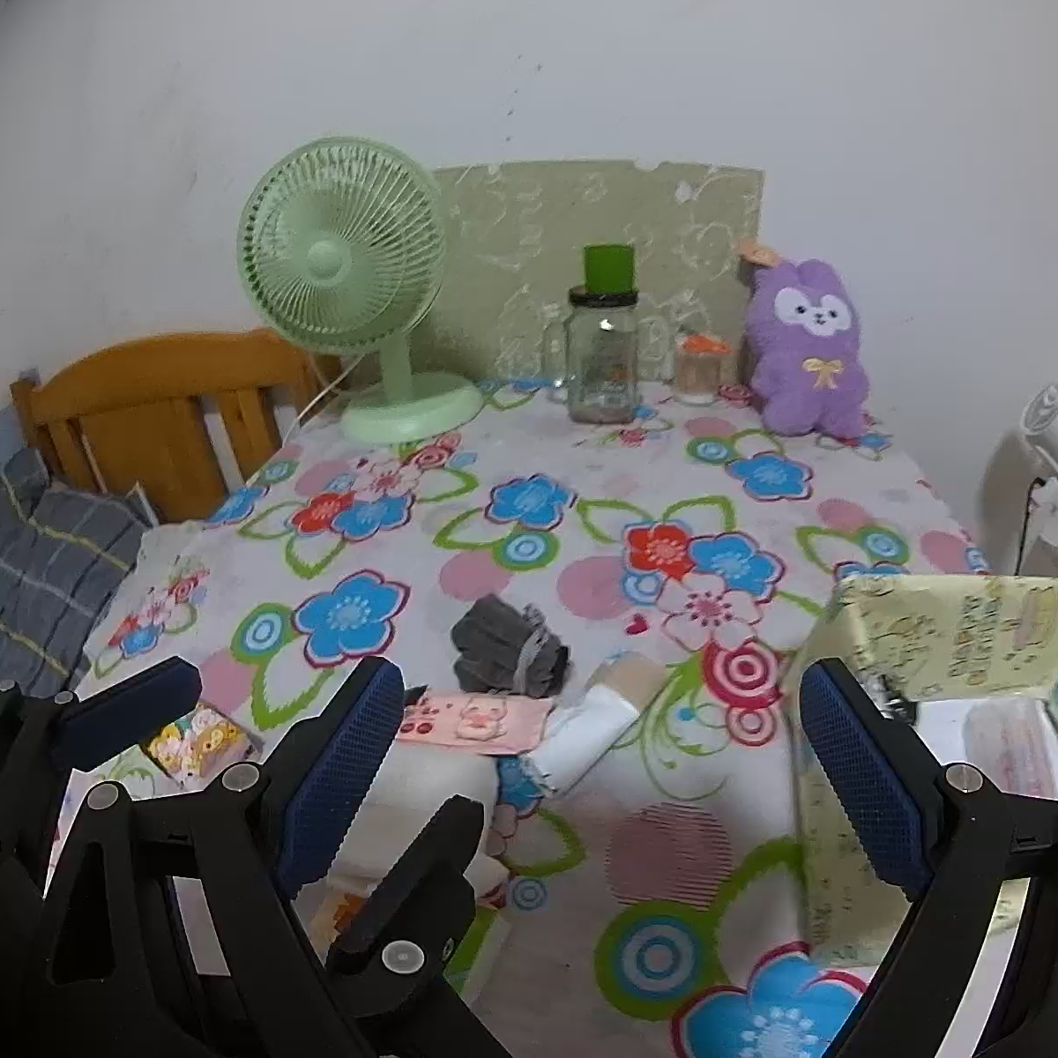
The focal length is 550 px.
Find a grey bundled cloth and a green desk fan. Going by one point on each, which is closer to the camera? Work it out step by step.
Grey bundled cloth: at (509, 650), depth ≈ 27.1 cm
Green desk fan: at (342, 243), depth ≈ 38.7 cm
Comparison: 27.1 < 38.7
Closer: grey bundled cloth
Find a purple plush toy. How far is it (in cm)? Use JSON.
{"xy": [803, 324], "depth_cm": 53.3}
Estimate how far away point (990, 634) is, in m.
0.22
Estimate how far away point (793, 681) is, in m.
0.26
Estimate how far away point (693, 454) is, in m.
0.52
